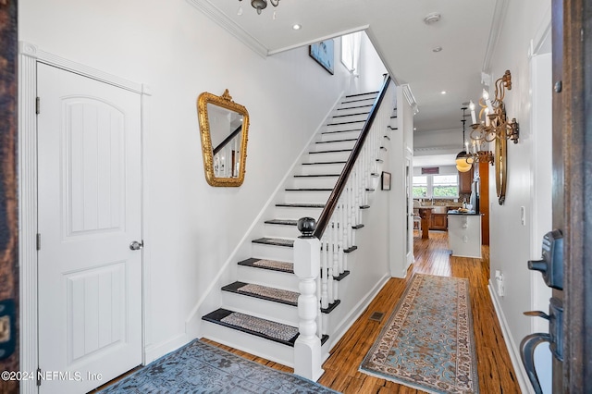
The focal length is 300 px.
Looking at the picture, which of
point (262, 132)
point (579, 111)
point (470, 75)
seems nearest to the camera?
point (579, 111)

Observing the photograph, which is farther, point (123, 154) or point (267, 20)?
point (267, 20)

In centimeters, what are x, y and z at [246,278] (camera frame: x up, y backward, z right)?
(-84, -307, -51)

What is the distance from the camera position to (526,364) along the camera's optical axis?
0.61 metres

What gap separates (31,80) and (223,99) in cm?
150

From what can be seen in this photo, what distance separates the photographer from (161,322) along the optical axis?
7.75ft

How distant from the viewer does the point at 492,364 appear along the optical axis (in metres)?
2.26

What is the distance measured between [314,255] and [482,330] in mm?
1960

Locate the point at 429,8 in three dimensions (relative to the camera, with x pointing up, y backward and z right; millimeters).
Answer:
(1710, -2713, 1214)

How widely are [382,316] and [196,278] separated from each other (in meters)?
1.94

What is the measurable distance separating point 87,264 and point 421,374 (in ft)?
7.85

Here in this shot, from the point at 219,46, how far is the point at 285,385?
2.97 m

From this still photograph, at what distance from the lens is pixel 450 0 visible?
260 cm

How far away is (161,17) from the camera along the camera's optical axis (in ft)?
7.76

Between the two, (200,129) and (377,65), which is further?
(377,65)

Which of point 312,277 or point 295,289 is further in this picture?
point 295,289

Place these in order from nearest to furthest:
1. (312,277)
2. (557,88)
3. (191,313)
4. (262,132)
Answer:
(557,88) < (312,277) < (191,313) < (262,132)

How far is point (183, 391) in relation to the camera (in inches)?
76.5

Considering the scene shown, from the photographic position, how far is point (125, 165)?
2.12 metres

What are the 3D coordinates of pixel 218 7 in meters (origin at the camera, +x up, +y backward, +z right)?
(1.73, -2.73, -0.71)

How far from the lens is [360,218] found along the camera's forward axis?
10.8 ft

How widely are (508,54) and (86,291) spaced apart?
146 inches

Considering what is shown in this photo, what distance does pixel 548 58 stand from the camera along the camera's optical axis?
163 centimetres
